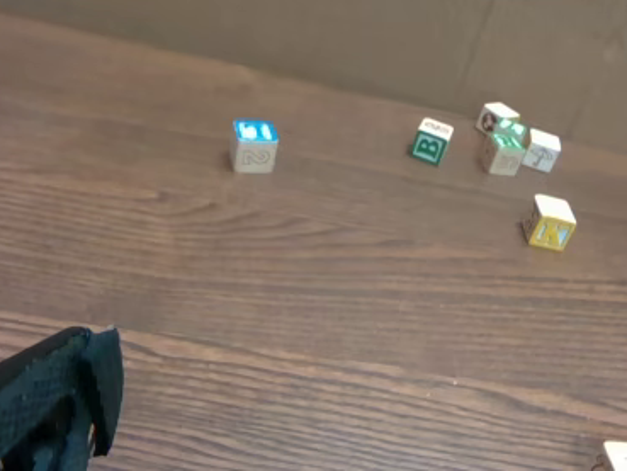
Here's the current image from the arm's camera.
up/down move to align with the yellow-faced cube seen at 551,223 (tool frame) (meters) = down 0.16
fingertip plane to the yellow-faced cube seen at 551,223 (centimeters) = 30
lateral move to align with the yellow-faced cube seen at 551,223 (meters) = right 0.14
